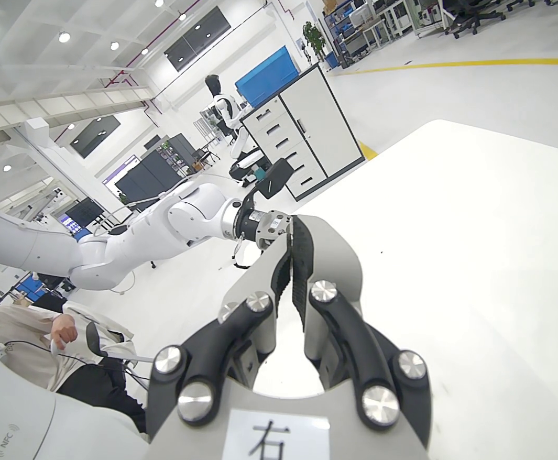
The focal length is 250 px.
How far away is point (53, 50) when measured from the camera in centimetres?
375.3

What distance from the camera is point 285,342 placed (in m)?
0.381

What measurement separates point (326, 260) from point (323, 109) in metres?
2.112

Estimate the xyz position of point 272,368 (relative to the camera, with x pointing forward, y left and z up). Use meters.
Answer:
(0.361, 0.008, -0.204)

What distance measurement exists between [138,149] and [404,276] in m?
6.726

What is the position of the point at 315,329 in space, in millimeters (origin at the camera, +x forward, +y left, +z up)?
(88, -13, -35)

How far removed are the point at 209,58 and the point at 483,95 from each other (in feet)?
18.674

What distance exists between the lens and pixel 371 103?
335.6 cm

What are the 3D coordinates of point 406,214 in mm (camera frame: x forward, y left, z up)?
(424, -216, 26)

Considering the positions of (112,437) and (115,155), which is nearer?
(112,437)

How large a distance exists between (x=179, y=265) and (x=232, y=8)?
592.9 centimetres

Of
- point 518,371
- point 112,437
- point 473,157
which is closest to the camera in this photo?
point 518,371

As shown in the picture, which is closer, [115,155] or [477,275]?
[477,275]

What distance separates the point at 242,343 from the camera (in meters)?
0.076

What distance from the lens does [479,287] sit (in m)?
0.270

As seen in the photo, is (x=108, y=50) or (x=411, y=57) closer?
(x=411, y=57)

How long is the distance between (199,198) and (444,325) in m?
0.400

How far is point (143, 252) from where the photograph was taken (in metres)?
0.486

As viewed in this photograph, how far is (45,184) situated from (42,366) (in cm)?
597.8

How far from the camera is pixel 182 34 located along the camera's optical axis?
563.9 cm

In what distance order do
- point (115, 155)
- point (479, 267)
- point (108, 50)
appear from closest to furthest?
point (479, 267) < point (108, 50) < point (115, 155)

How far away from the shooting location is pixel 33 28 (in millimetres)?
3088

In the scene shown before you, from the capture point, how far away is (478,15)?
306.1 cm
